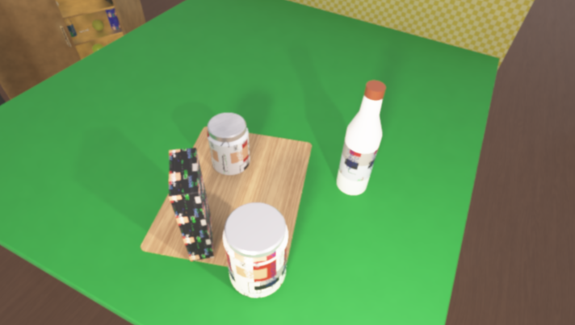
Q1. the depth at the jar at (256, 248)? Answer in a sentence.
A1. That's 18.3in.

Q2. Tell me the distance between the point at (212, 146) and the bottle at (362, 142). Tell me briefly.
A2. 10.6in

Q3. What's the z-distance of the point at (212, 146) from the camera? Answer in a sentence.
A3. That's 26.4in.

Q4. Relative to the camera, is the bottle at (362, 142) nearer than the box at (190, 202)?
A4. No.

Q5. Is the point at (93, 82) nearer the camera than the point at (289, 272) is?
A5. No.

Q6. Which of these is closer to the viewer: the point at (94, 307) or the point at (361, 140)? Answer in a sentence.
A6. The closer one is the point at (361, 140).

